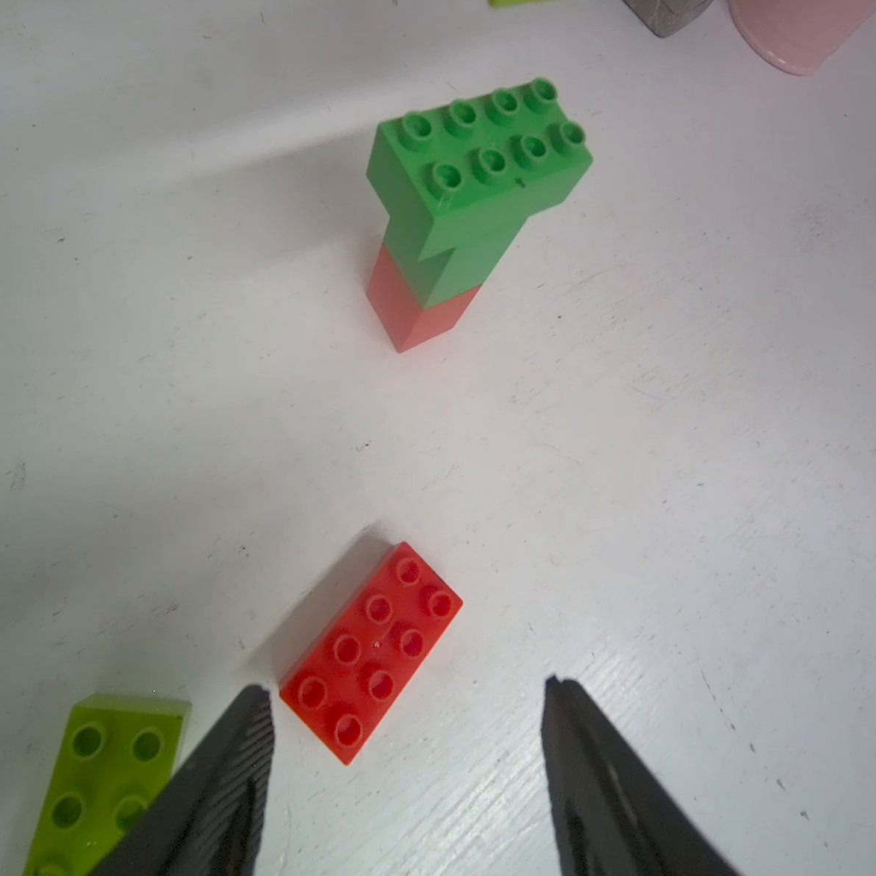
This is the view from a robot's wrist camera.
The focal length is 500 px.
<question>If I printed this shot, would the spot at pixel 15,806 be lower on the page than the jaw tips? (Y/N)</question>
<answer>Y.</answer>
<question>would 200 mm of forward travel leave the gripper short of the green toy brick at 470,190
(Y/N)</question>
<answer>N</answer>
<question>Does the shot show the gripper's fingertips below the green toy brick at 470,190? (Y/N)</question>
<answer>Y.</answer>
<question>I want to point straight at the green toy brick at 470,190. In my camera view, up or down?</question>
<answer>Up, toward the green toy brick at 470,190.</answer>
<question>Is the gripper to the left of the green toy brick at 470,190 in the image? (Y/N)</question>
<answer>Y</answer>
